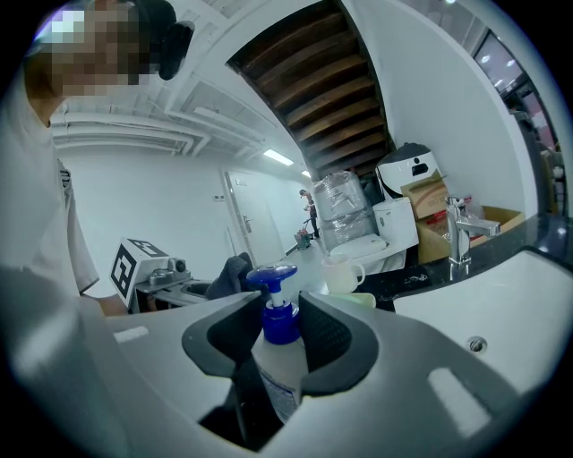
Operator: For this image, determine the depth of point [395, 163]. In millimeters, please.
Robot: I'd estimate 893 mm.
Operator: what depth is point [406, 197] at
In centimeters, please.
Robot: 72.6 cm.
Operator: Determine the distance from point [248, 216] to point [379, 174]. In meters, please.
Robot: Straight line: 2.042 m.
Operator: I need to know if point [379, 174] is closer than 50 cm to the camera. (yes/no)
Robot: no
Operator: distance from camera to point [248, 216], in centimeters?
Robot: Point [248, 216] sits about 238.1 cm away.
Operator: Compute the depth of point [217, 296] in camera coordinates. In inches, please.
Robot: It's roughly 5.1 in from the lens.
